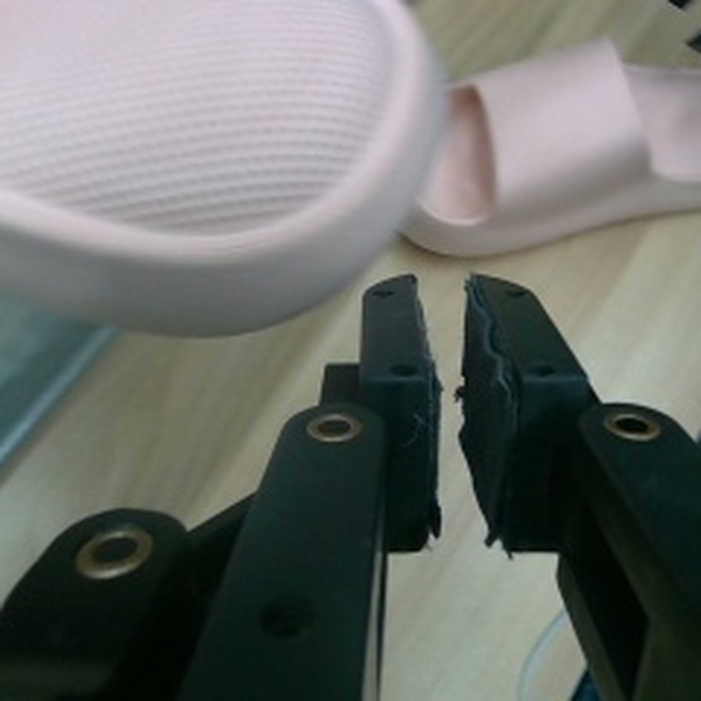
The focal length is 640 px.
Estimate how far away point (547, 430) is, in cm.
8.5
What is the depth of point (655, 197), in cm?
36.7
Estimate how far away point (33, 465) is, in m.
0.301
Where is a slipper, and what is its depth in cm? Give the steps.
Position in the image: (591, 141)
Edges: (564, 55), (602, 223)
Size in pixels = sqrt((602 - 564)^2 + (223 - 55)^2) = 172 px
Physical size ≈ 9.3 cm
Distance from the camera = focal length * physical size / size in pixels = 640 * 9.3 / 172 = 34.6 cm
